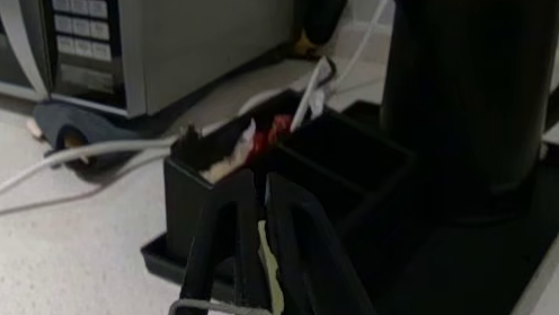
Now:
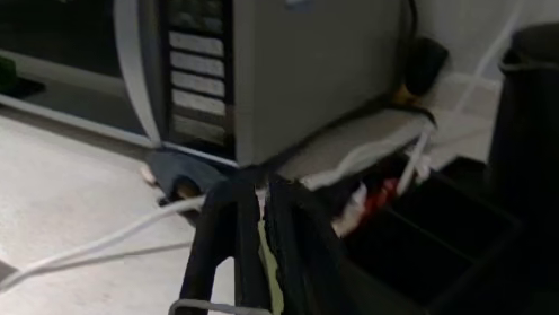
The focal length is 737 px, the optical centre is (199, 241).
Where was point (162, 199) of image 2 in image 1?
[48, 152]
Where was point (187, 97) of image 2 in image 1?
[72, 43]
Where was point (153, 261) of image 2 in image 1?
[38, 216]
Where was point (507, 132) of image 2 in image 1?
[399, 63]
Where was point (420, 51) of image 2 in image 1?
out of view
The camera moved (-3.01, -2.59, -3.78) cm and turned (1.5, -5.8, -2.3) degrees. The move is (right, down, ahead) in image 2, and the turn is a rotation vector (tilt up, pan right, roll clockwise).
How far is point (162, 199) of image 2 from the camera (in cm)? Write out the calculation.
Same point in image 1: (48, 152)
Lens distortion: small
With the camera's turn undone = (48, 152) rotated by (-1.5, 5.8, 2.3) degrees = (128, 168)
Shift in x = 128 - 162 = -34 px
Pixels from centre = 128 - 199 = -71 px
Depth = (focal length * move right - pixels from centre * move ahead) / shift = (737 * (-3.01) - (-71) * (-3.78)) / (-34) = (-2218.37 - 268.38) / (-34) = -2486.75 / (-34) = 73.1 cm
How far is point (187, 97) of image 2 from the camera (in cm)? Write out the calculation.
Same point in image 1: (72, 43)
Lens distortion: small
With the camera's turn undone = (72, 43) rotated by (-1.5, 5.8, 2.3) degrees = (156, 62)
Shift in y = 62 - 97 = -35 px
Pixels from centre = 62 - 241 = -179 px
Depth = (focal length * move down - pixels from centre * move ahead) / shift = (737 * (-2.59) - (-179) * (-3.78)) / (-35) = (-1908.83 - 676.62) / (-35) = -2585.45 / (-35) = 73.9 cm
